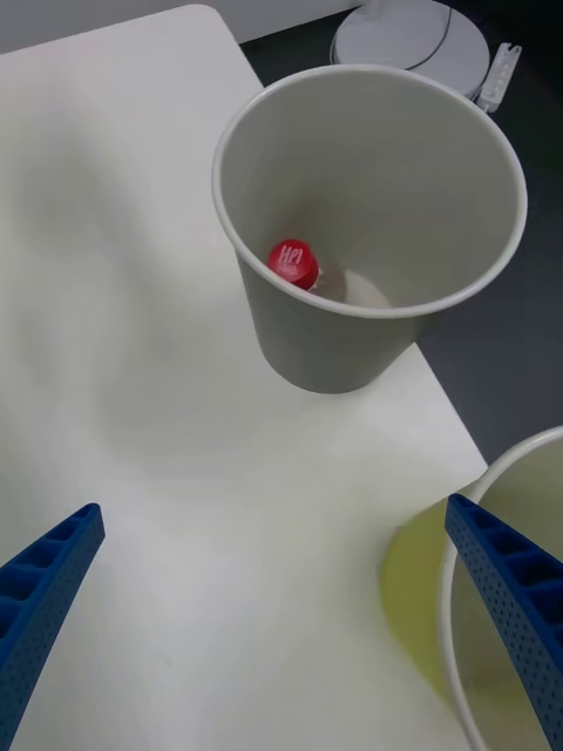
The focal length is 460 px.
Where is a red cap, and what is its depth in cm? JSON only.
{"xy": [296, 262], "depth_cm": 29.6}
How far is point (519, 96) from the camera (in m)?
1.68
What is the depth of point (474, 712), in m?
0.21
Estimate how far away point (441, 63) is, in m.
1.66
